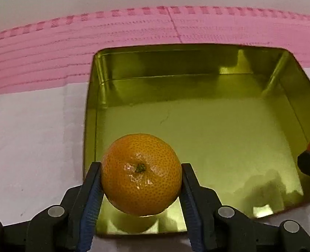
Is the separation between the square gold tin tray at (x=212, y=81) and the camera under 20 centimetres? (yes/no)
no

